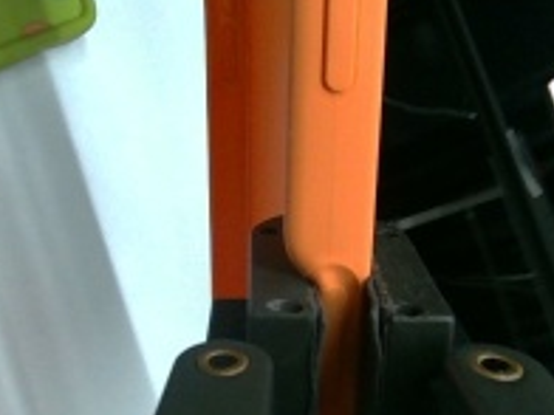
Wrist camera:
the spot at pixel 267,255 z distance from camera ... 9 cm.
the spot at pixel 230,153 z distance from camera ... 13 cm.
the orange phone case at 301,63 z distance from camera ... 8 cm.
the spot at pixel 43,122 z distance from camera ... 21 cm.
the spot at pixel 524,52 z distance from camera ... 116 cm.
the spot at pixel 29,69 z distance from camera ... 21 cm.
